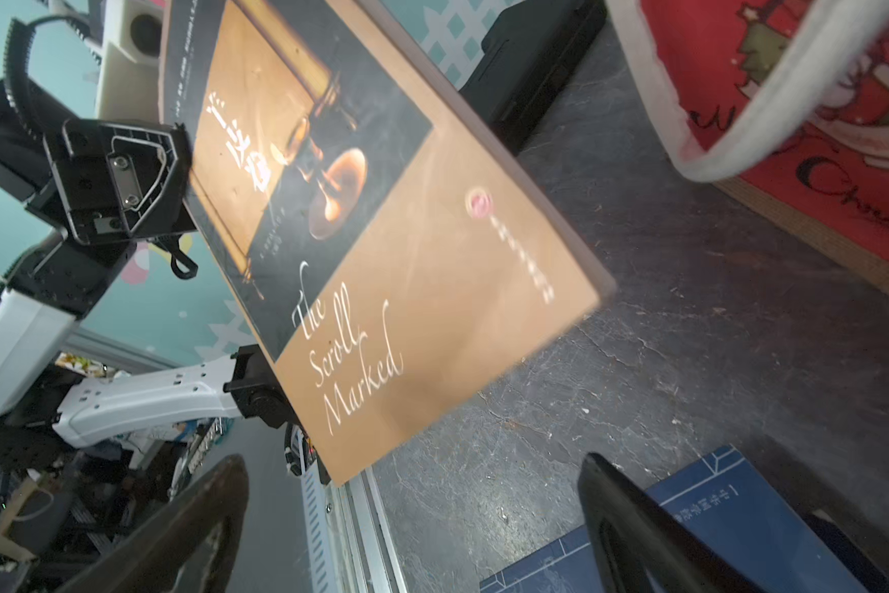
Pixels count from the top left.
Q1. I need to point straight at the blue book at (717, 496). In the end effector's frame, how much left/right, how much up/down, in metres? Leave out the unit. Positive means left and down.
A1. [-0.160, 0.087]

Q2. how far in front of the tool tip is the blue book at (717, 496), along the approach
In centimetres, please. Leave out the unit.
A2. 5.5

